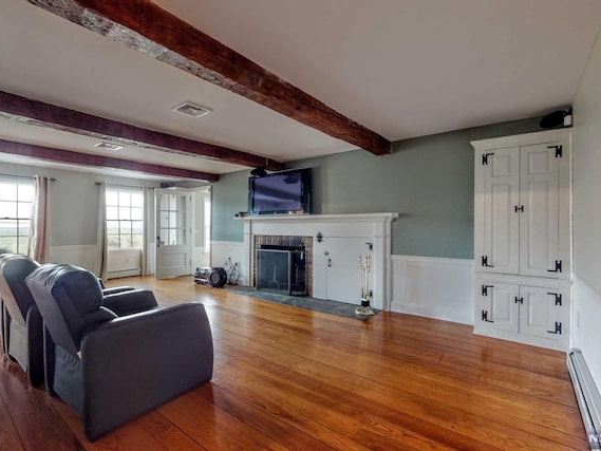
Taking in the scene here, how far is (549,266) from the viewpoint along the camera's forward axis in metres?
3.05

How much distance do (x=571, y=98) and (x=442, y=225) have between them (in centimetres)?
175

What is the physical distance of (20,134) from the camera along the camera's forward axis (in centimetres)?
399

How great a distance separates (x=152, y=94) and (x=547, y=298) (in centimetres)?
425

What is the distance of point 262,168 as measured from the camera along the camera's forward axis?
548cm

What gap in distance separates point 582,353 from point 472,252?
1.48m

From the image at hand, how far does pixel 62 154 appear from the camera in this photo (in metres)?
4.74

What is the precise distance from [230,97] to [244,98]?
13 centimetres

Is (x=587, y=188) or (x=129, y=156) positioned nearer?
(x=587, y=188)

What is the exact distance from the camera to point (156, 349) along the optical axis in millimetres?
2009

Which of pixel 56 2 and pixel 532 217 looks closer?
pixel 56 2

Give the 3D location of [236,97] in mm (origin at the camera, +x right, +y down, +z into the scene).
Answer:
(-599, -1188, 2862)

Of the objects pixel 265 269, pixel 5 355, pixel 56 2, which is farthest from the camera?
pixel 265 269

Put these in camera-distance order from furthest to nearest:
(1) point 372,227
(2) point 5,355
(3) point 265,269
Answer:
(3) point 265,269 → (1) point 372,227 → (2) point 5,355

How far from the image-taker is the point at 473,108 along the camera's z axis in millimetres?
3117

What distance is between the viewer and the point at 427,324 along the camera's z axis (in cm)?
374

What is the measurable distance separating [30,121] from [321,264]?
3.96 meters

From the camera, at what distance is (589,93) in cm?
221

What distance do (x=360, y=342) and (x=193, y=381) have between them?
1667mm

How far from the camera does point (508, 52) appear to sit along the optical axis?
2140 millimetres

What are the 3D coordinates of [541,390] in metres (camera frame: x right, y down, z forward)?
(1.77, 1.21, 2.28)

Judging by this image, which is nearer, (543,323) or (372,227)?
(543,323)

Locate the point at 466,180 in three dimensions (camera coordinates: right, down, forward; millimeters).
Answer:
(2017, -552, 3768)
